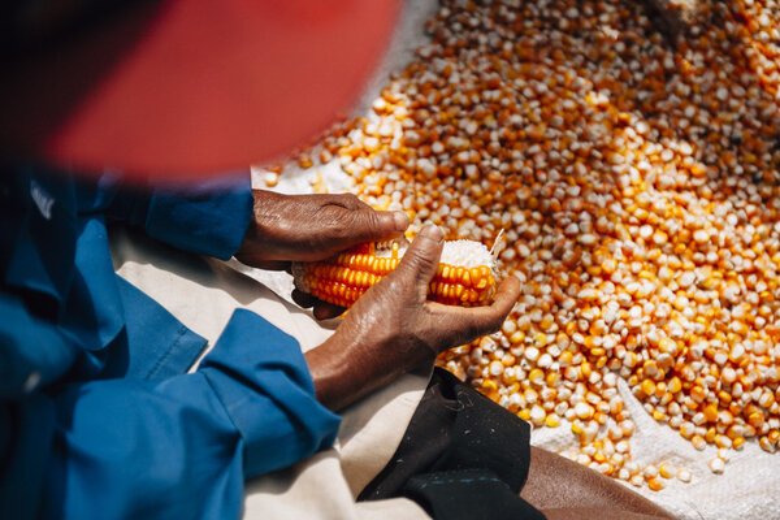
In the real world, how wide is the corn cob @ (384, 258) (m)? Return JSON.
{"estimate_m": 0.05}
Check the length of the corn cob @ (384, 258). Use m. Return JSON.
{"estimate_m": 0.16}
